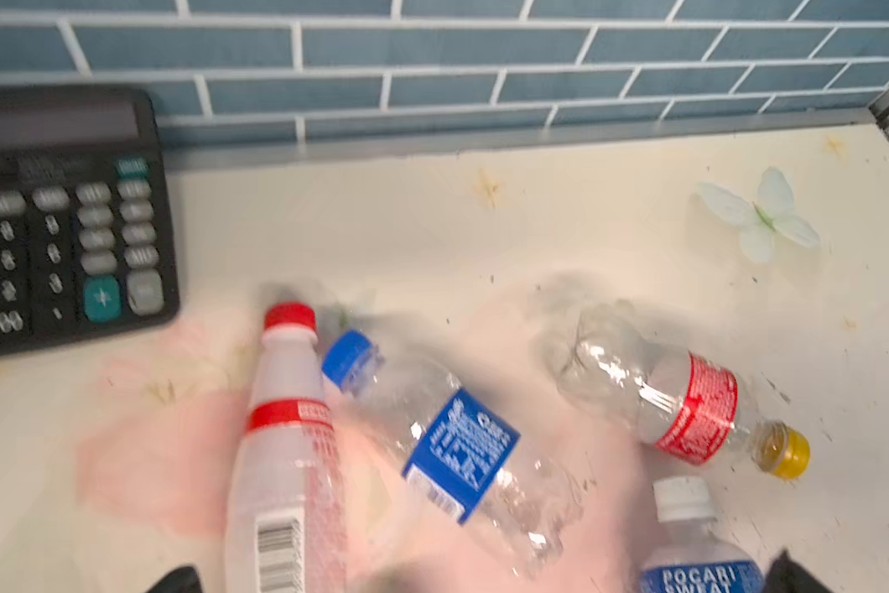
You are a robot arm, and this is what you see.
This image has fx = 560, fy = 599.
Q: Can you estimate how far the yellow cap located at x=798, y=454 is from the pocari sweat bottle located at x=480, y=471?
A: ~208 millimeters
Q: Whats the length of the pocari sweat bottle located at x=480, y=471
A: My estimate is 155 millimeters.
